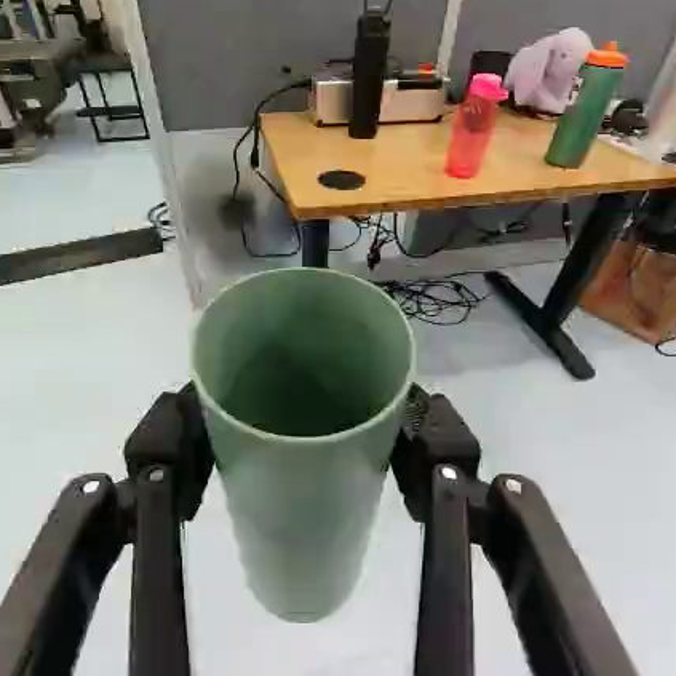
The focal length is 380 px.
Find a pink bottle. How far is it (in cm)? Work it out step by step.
Pixel: (477, 112)
Edge pixels: (455, 118), (491, 132)
Size in the image = sqrt((491 - 455)^2 + (132 - 118)^2) = 39 px
Actual size ≈ 6.9 cm
Depth = focal length * actual size / size in the image = 380 * 6.9 / 39 = 67.2 cm
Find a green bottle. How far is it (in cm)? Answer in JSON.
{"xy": [576, 131], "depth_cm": 74.6}
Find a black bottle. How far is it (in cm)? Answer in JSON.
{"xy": [374, 21], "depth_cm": 78.2}
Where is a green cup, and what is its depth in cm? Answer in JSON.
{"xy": [302, 352], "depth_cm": 17.1}
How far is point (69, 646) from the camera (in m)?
0.093
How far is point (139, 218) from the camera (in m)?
1.979
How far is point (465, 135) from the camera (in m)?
0.699
